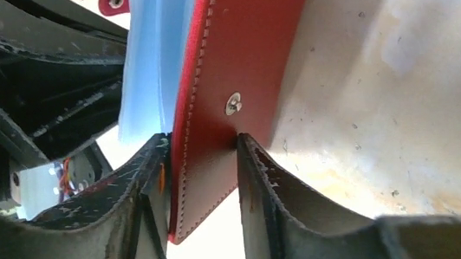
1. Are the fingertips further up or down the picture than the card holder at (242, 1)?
down
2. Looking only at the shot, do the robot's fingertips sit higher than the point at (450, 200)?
yes
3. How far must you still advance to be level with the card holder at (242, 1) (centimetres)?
approximately 1.4 cm
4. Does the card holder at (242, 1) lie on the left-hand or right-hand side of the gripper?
right
